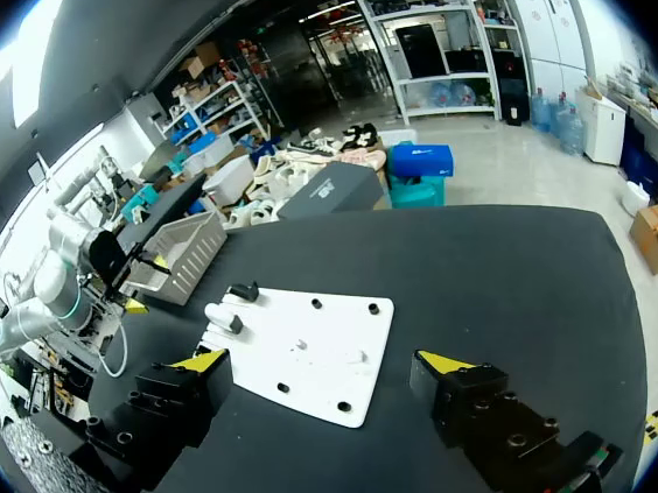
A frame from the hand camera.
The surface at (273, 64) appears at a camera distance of 3.165 metres.
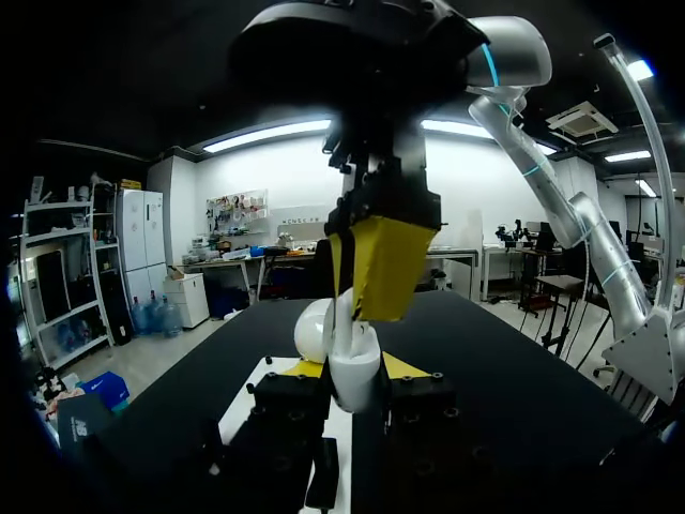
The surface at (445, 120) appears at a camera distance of 2.429 metres.
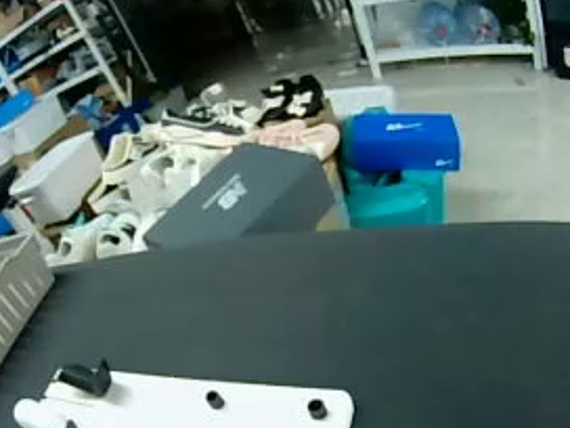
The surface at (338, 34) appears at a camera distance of 3.893 metres.
